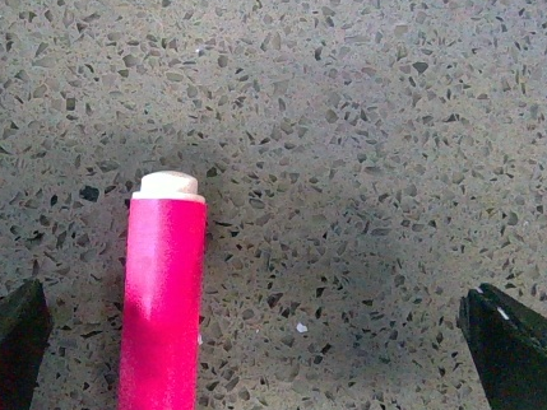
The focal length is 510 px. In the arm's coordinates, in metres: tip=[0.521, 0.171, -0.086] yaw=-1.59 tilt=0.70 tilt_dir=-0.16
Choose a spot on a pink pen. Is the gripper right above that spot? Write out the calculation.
Pink pen: at (167, 212)
Going straight down, the gripper lands at: (231, 296)
Error right in the image ≈ -0.015 m
Error up in the image ≈ 0.016 m
Image right, in the arm's axes = (cos(yaw), sin(yaw)) = (cos(-1.59), sin(-1.59)) = (-0.019, -1.000)
Image up, in the arm's axes = (-sin(yaw), cos(yaw)) = (1.000, -0.019)
Move = error right × image right + error up × image up = -0.015 × (-0.019, -1.000) + 0.016 × (1.000, -0.019) = (0.016, 0.015) m
Goal = tip + move = (0.521, 0.171) + (0.016, 0.015) = (0.537, 0.186) m
Distance to move = √(0.016² + 0.015²) = 0.022 m
Lined up (within 0.02 m)? 0.022 ≥ 0.02, so no
